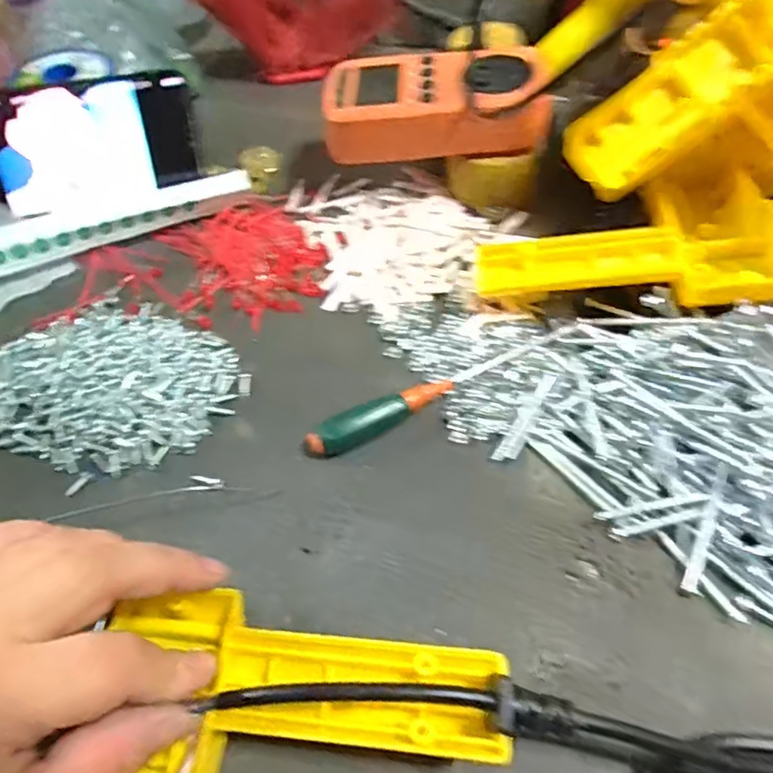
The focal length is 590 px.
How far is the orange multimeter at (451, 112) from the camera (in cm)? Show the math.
Opposite edges: (322, 113), (554, 97)
Actual span ≈ 14.0 cm
Span in the image = sqrt((554 - 322)^2 + (113 - 97)^2) = 233 px
Distance from the camera = focal length * actual span / span in the image = 590 * 14.0 / 233 = 35.5 cm
